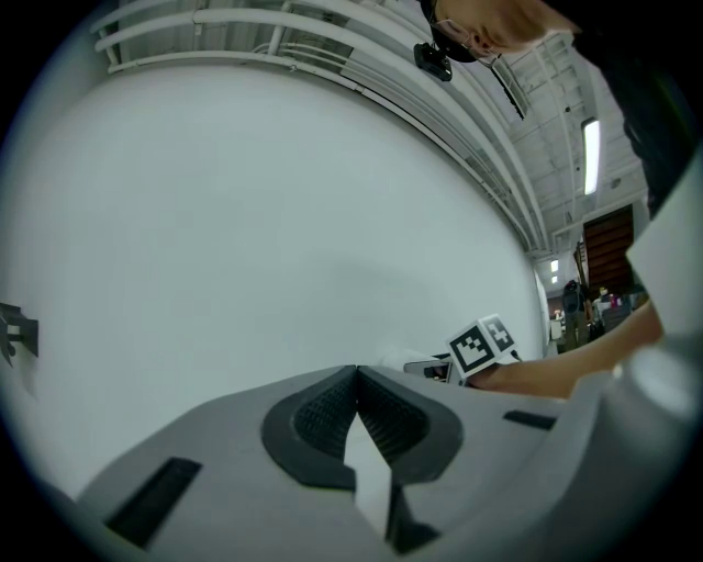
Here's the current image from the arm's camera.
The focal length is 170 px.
Prompt: Which of the two, the point at (426,323) or the point at (428,188), is further from the camera?
Response: the point at (428,188)

Prompt: The point at (201,250) and the point at (433,265): which is further from the camera?
Response: the point at (433,265)

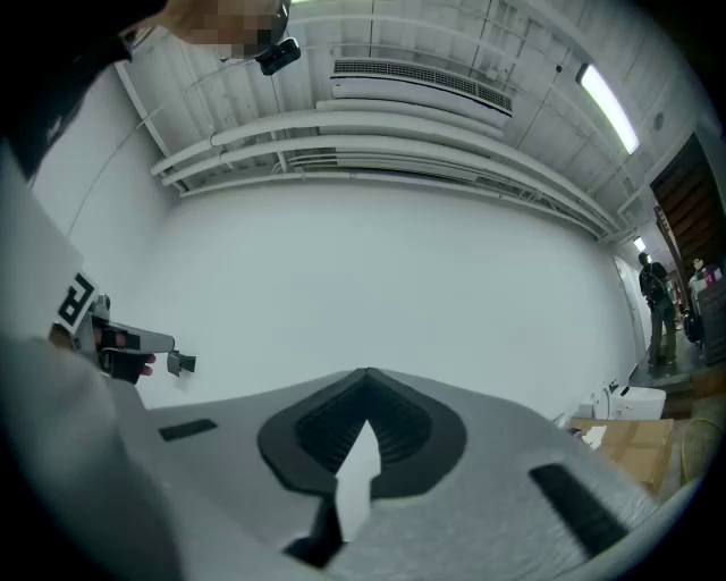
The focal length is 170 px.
Prompt: Which of the two, the point at (459,305) or the point at (269,169), is further from the camera?
Response: the point at (269,169)

Prompt: The point at (270,151) and the point at (511,356): which is further from the camera?
Response: the point at (270,151)

